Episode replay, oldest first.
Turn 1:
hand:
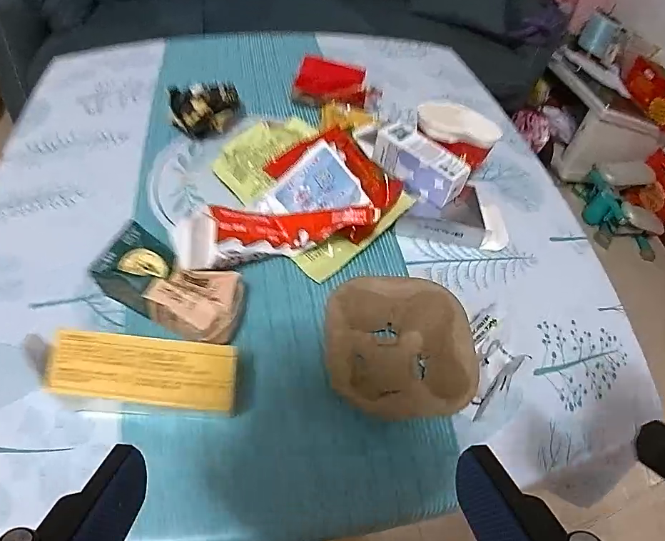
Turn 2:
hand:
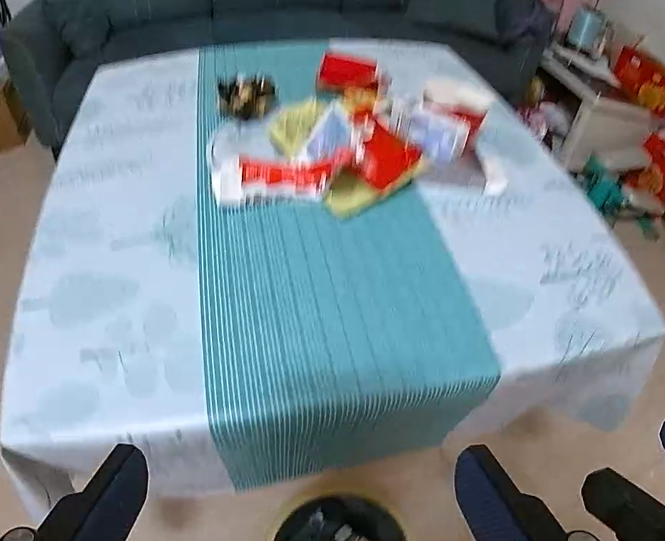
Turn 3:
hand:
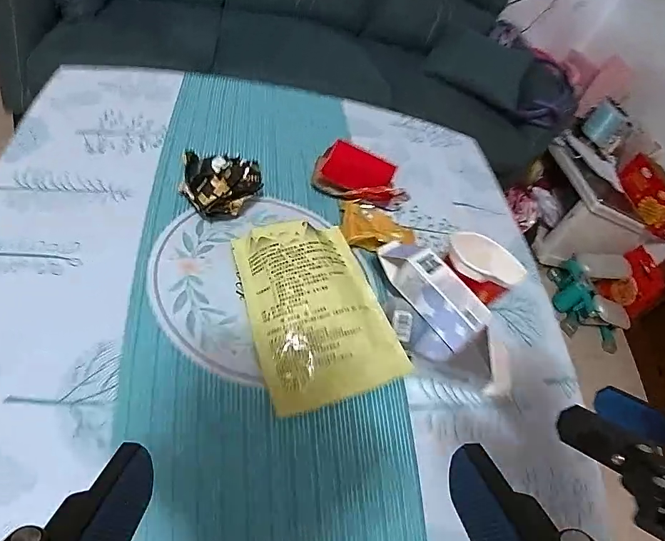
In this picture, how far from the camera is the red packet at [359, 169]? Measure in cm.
44.7
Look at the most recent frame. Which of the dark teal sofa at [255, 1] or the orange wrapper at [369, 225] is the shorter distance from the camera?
orange wrapper
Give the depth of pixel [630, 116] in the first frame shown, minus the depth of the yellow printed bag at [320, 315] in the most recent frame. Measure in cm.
101.0
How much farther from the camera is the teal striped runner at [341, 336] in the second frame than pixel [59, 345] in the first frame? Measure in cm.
11.2
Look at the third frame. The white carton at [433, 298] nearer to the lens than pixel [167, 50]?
yep
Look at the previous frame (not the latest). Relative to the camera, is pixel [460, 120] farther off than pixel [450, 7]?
nope
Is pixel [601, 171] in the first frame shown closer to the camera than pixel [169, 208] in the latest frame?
nope
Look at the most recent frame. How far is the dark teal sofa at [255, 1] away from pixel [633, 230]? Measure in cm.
175.6
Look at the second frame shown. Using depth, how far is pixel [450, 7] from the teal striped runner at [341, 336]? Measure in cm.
169.4
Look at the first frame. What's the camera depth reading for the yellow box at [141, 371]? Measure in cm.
22.2
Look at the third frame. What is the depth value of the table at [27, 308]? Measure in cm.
27.6
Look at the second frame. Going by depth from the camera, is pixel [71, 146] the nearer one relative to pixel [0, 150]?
yep
